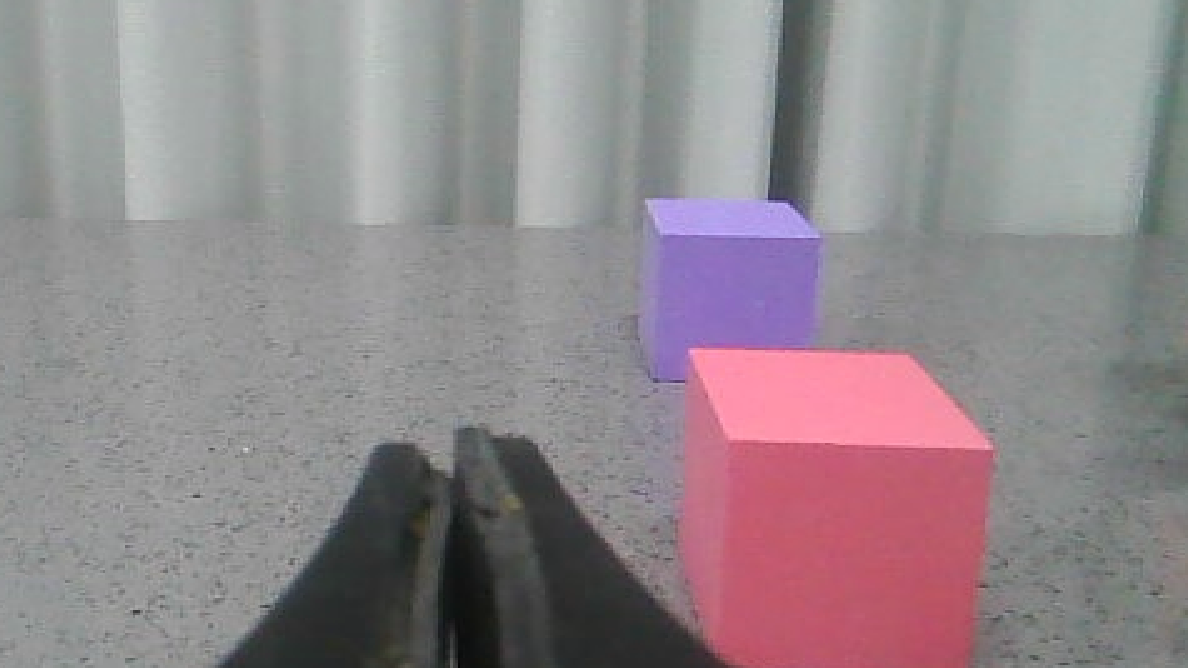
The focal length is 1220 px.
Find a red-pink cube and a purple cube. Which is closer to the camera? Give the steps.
Red-pink cube: at (836, 471), depth ≈ 27.8 cm
Purple cube: at (726, 266), depth ≈ 46.5 cm
Compare the depths: 27.8 < 46.5
Closer to the camera: red-pink cube
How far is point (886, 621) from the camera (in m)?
0.29
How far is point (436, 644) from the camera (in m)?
0.09
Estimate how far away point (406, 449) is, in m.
0.12
